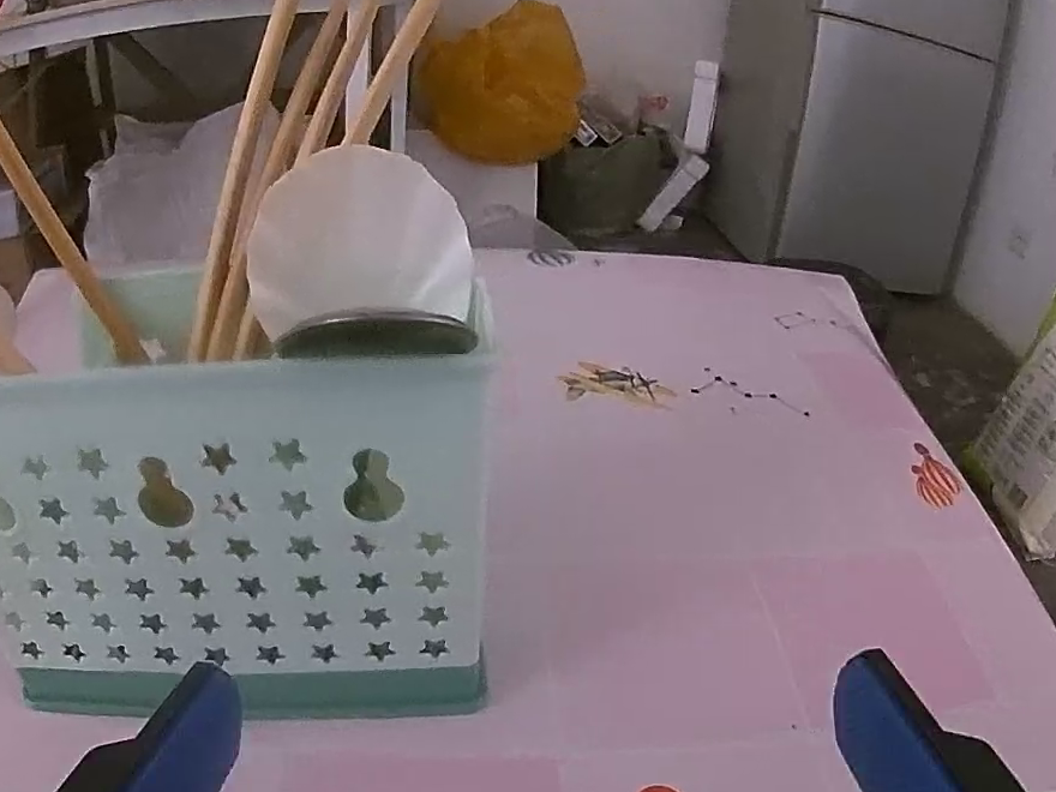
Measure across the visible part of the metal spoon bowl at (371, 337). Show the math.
Actual size ≈ 4.6 cm
Edge pixels: (281, 337), (475, 333)
Size in pixels = √((475 - 281)² + (337 - 333)²) = 194 px
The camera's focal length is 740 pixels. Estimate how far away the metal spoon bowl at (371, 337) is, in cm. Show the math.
Distance from the camera = focal length · actual size / size in pixels = 740 · 4.6 / 194 = 17.5 cm
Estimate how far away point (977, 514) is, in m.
0.375
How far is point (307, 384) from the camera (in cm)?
17.3
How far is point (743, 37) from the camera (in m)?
1.852
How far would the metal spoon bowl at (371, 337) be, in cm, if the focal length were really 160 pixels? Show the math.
Distance from the camera = focal length · actual size / size in pixels = 160 · 4.6 / 194 = 3.8 cm
